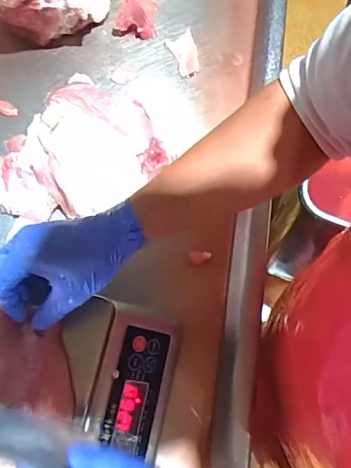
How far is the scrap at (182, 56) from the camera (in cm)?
65.4
